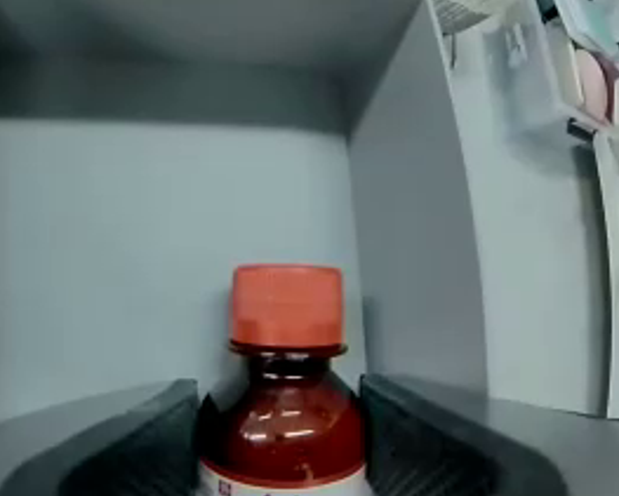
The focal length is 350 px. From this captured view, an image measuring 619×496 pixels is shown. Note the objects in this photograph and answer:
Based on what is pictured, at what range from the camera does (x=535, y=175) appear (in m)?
1.00

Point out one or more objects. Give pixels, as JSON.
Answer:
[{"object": "orange cap", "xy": [288, 309]}, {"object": "bottle", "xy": [281, 492]}, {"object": "open grey box", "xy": [161, 200]}]

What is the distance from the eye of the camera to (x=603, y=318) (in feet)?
3.40

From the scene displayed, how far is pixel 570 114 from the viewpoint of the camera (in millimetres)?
845

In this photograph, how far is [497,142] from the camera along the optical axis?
0.95 metres
